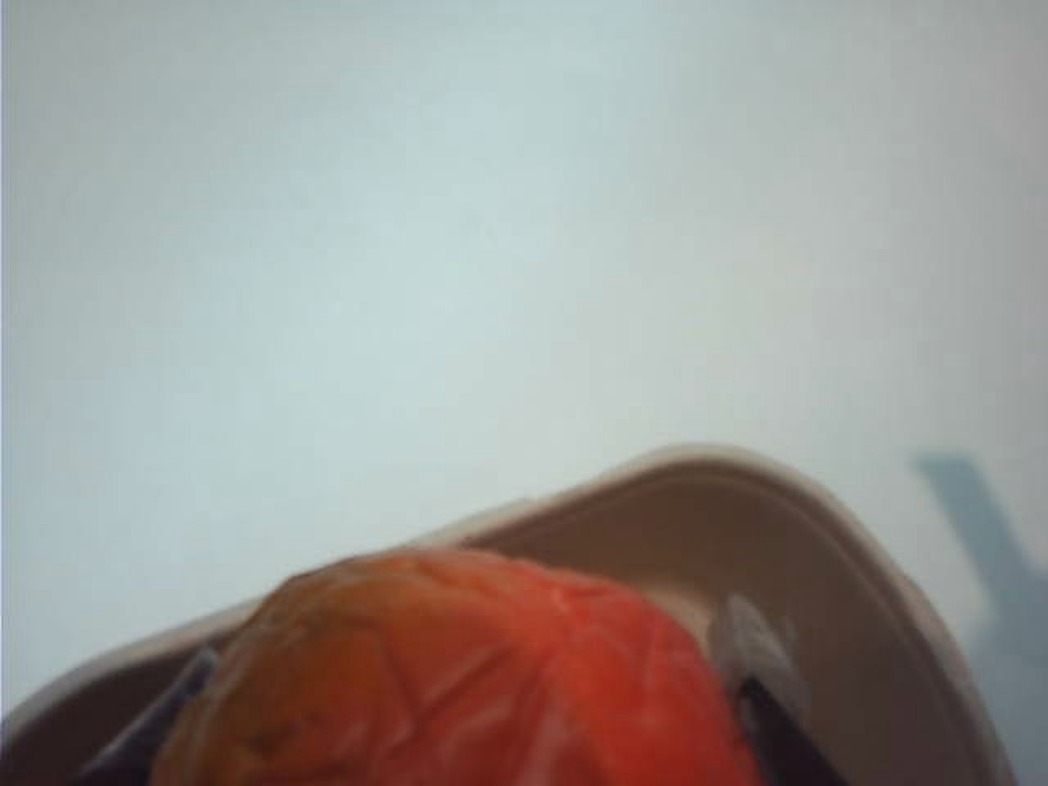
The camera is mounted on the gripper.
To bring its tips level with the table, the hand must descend 3.6 inches.
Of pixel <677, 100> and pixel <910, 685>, pixel <910, 685> is higher.
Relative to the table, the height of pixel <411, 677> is 4.6 inches.
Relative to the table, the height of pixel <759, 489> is 1.7 inches.
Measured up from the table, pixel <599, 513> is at 1.6 inches.
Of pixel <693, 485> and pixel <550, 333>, pixel <693, 485> is higher.
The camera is 7.6 inches above the table.
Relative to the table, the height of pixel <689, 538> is 0.9 inches.
